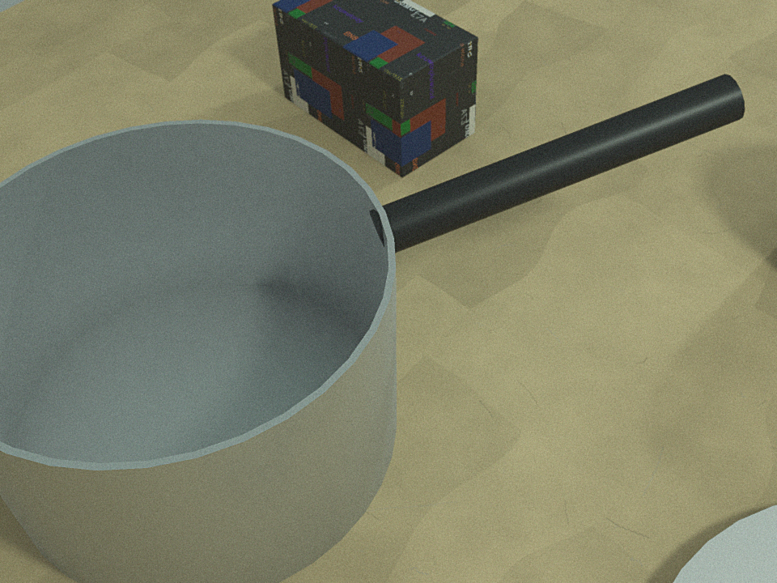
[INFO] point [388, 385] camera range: 41.9 cm
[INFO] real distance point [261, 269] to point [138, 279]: 6.7 cm
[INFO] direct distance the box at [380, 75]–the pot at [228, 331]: 17.7 cm
